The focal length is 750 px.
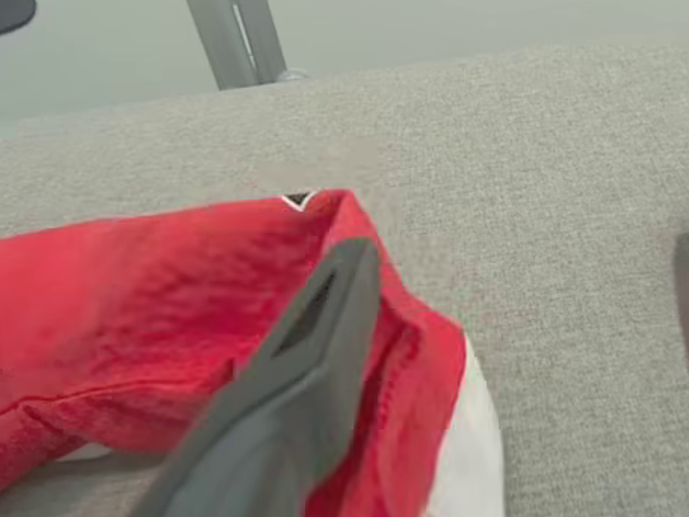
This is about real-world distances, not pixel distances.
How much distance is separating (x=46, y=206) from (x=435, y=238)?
7.38 inches

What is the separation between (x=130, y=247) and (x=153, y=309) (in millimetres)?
19

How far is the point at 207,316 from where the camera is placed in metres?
0.21

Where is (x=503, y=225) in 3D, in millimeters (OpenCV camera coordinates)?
(62, -12, 286)

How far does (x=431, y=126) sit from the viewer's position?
0.36m

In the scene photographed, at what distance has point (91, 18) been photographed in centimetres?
75.5

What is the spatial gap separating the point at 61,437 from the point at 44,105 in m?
0.67

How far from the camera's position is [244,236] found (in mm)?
202

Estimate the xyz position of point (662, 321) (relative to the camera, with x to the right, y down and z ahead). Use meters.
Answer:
(0.103, 0.021, 0.232)

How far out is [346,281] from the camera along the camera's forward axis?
0.10m

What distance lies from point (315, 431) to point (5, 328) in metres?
0.17

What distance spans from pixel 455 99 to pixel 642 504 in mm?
249

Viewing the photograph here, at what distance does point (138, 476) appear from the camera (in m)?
0.23

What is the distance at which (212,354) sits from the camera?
0.22 meters

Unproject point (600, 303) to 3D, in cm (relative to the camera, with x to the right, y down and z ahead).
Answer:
(8.6, 1.6, 24.3)

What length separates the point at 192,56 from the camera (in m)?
0.77

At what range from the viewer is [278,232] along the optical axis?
0.20 meters
